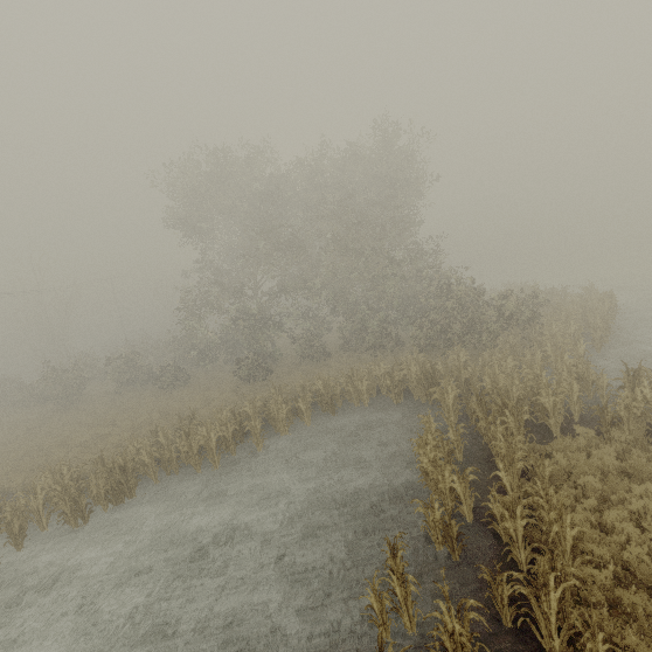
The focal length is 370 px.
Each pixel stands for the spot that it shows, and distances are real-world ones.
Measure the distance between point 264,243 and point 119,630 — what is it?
808 inches

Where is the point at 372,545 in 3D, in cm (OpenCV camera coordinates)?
(117, 545, 968)

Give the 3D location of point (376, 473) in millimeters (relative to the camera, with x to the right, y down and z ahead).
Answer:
(1701, 4850, 12664)

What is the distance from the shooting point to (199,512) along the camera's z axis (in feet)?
42.2

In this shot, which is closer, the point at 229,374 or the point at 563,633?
the point at 563,633

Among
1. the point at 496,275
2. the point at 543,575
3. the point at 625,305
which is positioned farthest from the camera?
the point at 496,275

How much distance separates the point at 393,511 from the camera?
35.1 feet

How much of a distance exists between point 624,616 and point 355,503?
6507 mm

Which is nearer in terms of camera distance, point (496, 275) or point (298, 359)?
point (298, 359)

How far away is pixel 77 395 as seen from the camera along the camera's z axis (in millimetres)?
30658

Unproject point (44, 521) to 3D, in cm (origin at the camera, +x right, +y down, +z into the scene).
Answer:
(-995, 687, 1378)

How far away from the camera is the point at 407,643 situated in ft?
23.5

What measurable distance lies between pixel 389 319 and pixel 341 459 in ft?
53.7

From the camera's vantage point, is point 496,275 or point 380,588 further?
point 496,275

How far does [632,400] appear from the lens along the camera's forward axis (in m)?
11.1

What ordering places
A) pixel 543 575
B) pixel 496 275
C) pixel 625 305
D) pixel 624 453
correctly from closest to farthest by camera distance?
pixel 543 575, pixel 624 453, pixel 625 305, pixel 496 275

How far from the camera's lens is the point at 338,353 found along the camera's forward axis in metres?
27.6

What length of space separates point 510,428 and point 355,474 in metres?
5.16

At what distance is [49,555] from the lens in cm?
1243

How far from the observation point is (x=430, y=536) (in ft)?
31.0

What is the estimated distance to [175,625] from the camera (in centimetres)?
878
